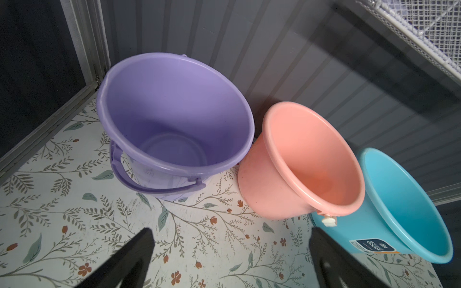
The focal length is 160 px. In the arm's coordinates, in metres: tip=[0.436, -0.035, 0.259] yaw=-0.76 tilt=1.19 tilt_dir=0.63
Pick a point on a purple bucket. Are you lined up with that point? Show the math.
Purple bucket: pixel (174, 112)
Going straight down, the gripper lands at: (171, 266)
Offset right in the image: about -0.059 m
Offset up in the image: about 0.245 m
Image right, in the arm's axes = (cos(yaw), sin(yaw)) = (cos(-0.76), sin(-0.76)) = (0.725, -0.689)
Image up, in the arm's axes = (-sin(yaw), cos(yaw)) = (0.689, 0.725)
Move = offset right * image right + offset up * image up = -0.059 * (0.725, -0.689) + 0.245 * (0.689, 0.725) = (0.126, 0.218) m
Goal = tip + move = (0.436, -0.035) + (0.126, 0.218) = (0.562, 0.183) m
Length of the move = sqrt(0.126^2 + 0.218^2) = 0.252 m
Lined up (within 0.02 m)? 0.252 >= 0.02, so no
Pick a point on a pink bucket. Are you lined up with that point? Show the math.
Pink bucket: pixel (312, 159)
Going straight down, the gripper lands at: (171, 266)
Offset right in the image: about 0.270 m
Offset up in the image: about 0.198 m
Image right, in the arm's axes = (cos(yaw), sin(yaw)) = (cos(-0.76), sin(-0.76)) = (0.725, -0.689)
Image up, in the arm's axes = (-sin(yaw), cos(yaw)) = (0.689, 0.725)
Move = offset right * image right + offset up * image up = 0.270 * (0.725, -0.689) + 0.198 * (0.689, 0.725) = (0.332, -0.042) m
Goal = tip + move = (0.436, -0.035) + (0.332, -0.042) = (0.768, -0.077) m
Length of the move = sqrt(0.332^2 + (-0.042)^2) = 0.335 m
Lined up (within 0.02 m)? 0.335 >= 0.02, so no
